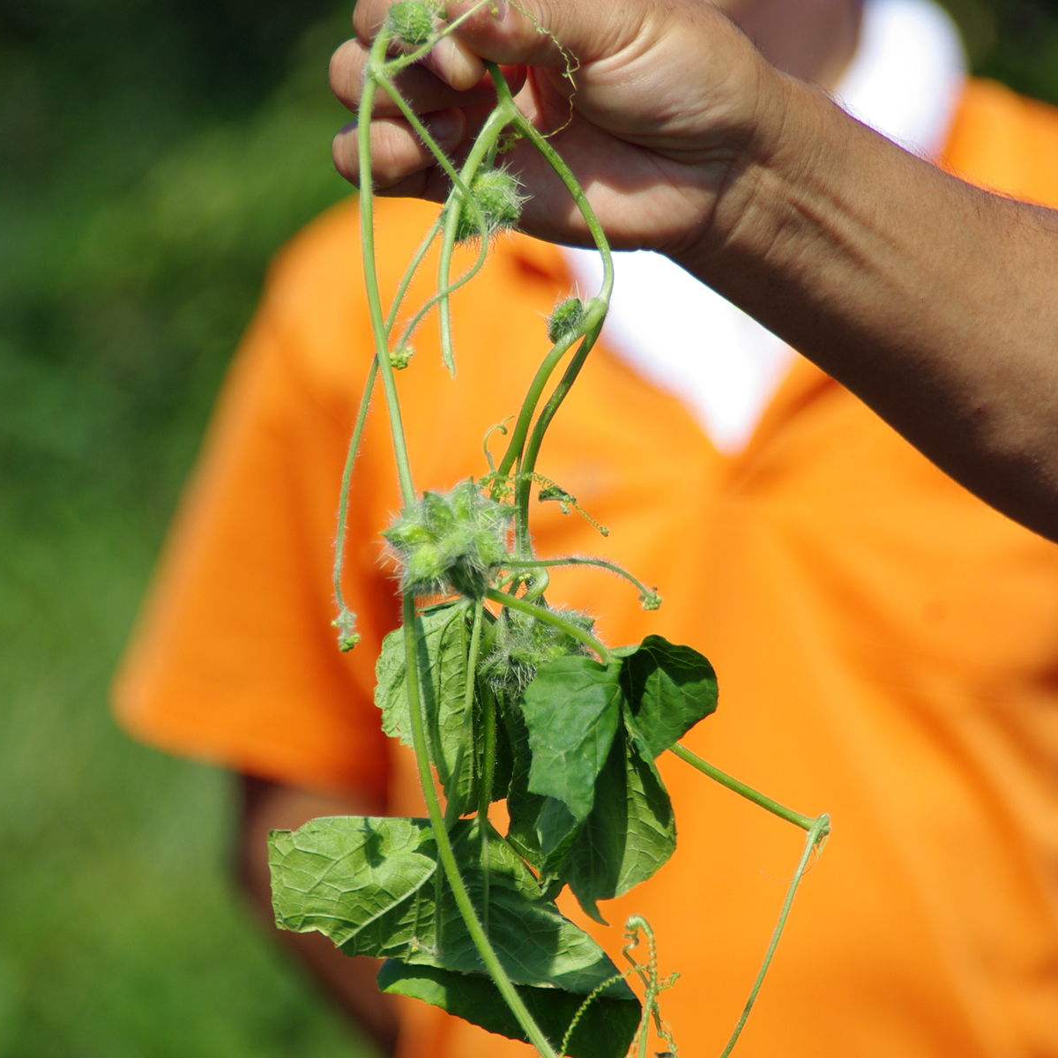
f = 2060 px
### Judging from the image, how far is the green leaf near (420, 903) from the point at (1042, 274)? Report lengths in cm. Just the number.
29.0

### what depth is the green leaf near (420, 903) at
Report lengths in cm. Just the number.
62.6

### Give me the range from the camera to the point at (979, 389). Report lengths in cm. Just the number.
68.3

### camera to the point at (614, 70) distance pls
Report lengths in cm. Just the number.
64.5

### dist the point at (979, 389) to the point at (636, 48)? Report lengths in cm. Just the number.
15.8

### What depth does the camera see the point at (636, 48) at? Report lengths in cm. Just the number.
64.3

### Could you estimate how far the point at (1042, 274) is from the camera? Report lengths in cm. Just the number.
69.1

